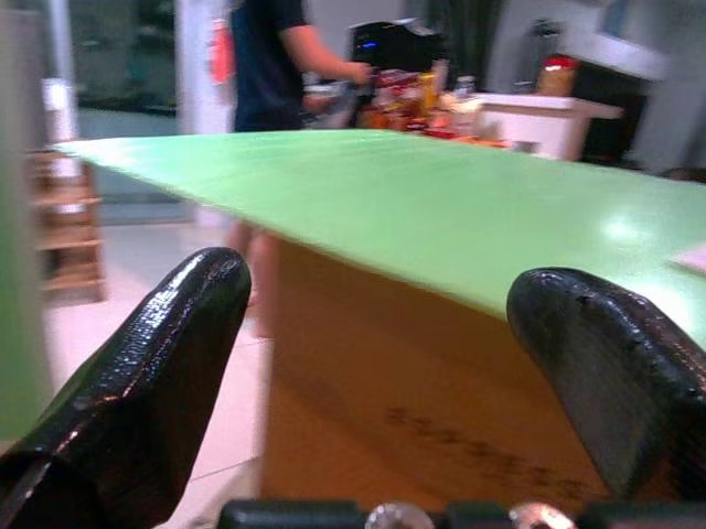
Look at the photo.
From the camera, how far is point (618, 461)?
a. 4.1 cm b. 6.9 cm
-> b
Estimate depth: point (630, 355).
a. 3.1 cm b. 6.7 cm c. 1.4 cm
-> b
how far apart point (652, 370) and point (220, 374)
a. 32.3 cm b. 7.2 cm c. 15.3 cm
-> b
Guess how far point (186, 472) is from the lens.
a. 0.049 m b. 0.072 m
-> b
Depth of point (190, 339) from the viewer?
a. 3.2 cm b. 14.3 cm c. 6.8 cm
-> c
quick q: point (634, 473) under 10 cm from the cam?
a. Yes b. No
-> a
